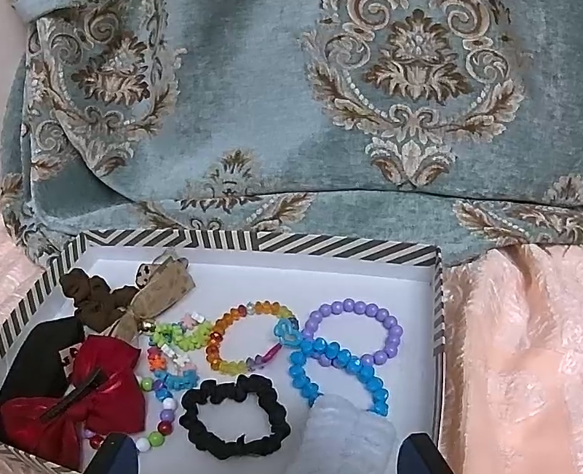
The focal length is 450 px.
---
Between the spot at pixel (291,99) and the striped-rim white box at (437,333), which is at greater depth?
the spot at pixel (291,99)
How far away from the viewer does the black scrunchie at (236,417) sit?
about 26.3 centimetres
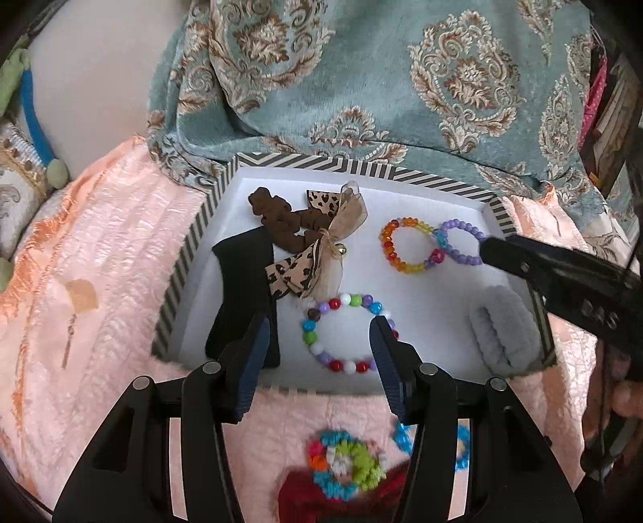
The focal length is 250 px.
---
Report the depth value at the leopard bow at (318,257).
about 19.6 centimetres
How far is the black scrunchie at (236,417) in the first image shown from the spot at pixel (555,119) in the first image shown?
about 38.0 centimetres
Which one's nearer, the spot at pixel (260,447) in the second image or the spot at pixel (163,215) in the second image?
the spot at pixel (260,447) in the second image
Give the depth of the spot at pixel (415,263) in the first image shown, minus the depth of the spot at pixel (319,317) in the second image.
15.8 centimetres
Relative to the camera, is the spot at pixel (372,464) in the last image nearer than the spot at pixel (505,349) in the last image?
yes
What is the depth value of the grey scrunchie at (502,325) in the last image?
about 15.7 centimetres
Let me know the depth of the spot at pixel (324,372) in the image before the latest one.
about 28.8 centimetres
